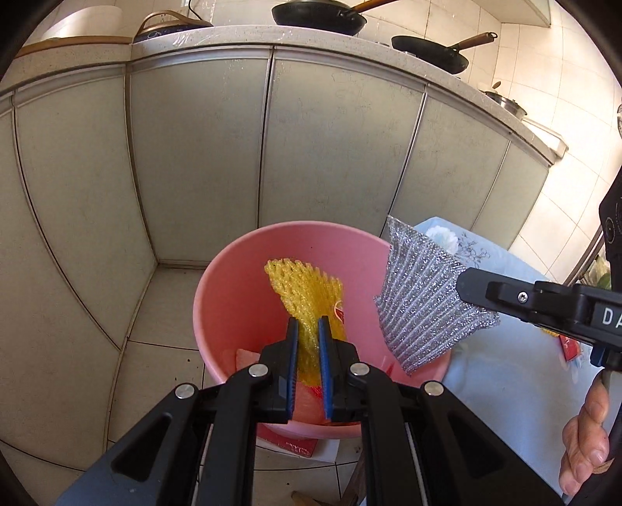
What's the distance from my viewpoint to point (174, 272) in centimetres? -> Roughly 76.7 centimeters
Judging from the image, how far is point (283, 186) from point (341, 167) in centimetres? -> Roughly 16.3 centimeters
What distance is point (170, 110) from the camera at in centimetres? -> Roughly 42.6 centimeters
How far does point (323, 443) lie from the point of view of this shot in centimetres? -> Roughly 30.6 centimeters
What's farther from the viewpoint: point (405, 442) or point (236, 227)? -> Point (236, 227)
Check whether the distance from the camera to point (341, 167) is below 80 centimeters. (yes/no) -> Yes
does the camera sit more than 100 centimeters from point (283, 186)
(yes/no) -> No
